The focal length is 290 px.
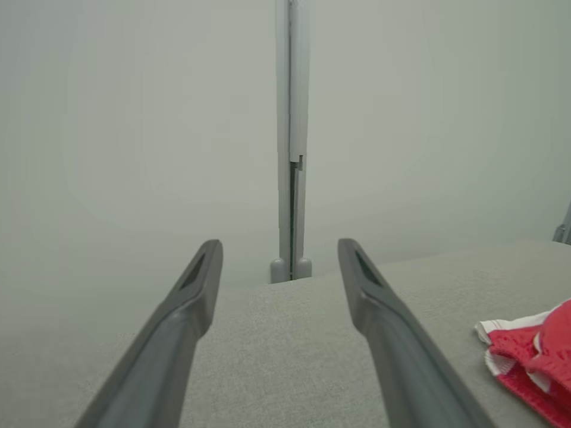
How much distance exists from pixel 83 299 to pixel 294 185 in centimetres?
54.7

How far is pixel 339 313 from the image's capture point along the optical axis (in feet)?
1.130

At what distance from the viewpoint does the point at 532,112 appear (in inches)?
31.54

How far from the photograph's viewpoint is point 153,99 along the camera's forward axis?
1.835ft

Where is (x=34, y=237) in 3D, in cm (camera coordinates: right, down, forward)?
(-50.4, 4.7, 57.0)

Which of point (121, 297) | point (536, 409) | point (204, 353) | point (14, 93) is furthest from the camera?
point (121, 297)

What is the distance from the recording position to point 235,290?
1.358 ft

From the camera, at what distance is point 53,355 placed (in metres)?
0.296

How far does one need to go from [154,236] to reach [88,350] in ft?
1.188

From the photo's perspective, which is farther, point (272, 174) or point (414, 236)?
point (414, 236)

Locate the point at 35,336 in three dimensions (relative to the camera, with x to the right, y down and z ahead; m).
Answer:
(-0.301, 0.147, 0.333)

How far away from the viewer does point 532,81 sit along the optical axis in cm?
76.7

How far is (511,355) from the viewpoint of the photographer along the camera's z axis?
240 mm

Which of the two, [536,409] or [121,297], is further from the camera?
[121,297]

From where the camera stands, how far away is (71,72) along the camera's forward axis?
0.508 meters

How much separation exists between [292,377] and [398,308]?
0.223 m

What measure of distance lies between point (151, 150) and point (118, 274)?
29.0 cm

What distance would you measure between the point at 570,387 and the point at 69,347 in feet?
1.512

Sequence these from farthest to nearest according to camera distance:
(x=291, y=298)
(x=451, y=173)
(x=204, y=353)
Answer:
(x=451, y=173) → (x=291, y=298) → (x=204, y=353)

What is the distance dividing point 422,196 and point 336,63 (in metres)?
0.419

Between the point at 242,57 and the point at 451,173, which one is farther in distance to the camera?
the point at 451,173

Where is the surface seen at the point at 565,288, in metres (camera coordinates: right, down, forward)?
(0.388, 0.103, 0.382)

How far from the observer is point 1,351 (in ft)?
1.008
